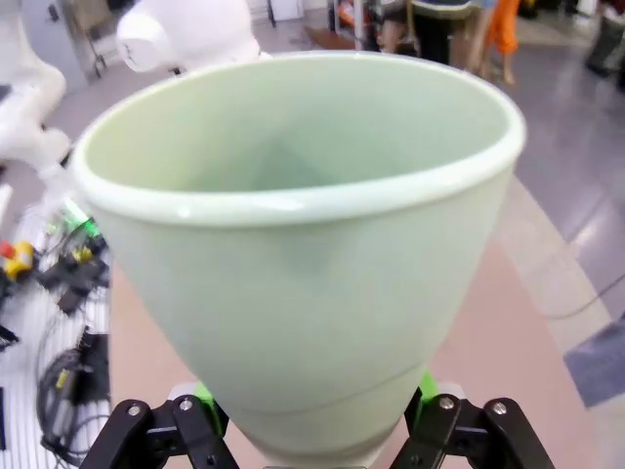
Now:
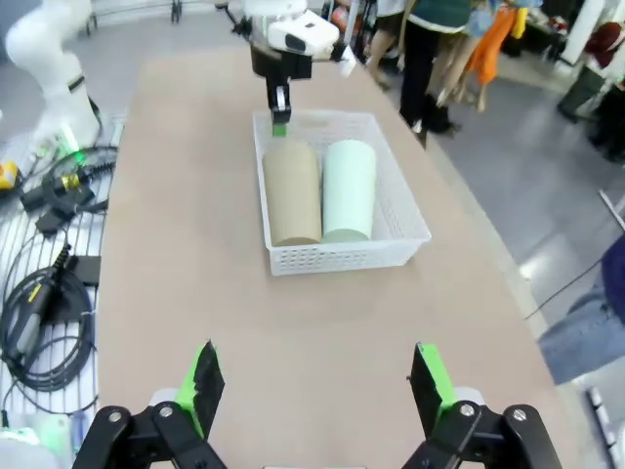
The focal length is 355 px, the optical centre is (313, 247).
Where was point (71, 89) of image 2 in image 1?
[63, 164]
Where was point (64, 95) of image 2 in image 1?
[58, 172]
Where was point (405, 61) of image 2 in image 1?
[420, 45]
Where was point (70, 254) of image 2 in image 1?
[91, 333]
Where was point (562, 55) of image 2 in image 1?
[578, 7]
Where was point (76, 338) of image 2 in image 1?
[107, 417]
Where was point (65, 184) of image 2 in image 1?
[78, 259]
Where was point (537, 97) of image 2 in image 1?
[563, 56]
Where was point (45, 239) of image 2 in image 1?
[66, 319]
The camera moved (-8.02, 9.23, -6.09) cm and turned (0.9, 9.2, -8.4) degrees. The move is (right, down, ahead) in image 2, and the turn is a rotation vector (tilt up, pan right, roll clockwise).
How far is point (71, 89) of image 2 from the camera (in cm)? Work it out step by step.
Same point in image 1: (63, 164)
Lens distortion: too large to triangulate
Estimated depth: about 62.0 cm
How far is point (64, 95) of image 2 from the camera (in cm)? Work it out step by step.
Same point in image 1: (58, 172)
Lens distortion: too large to triangulate
Estimated depth: about 61.4 cm
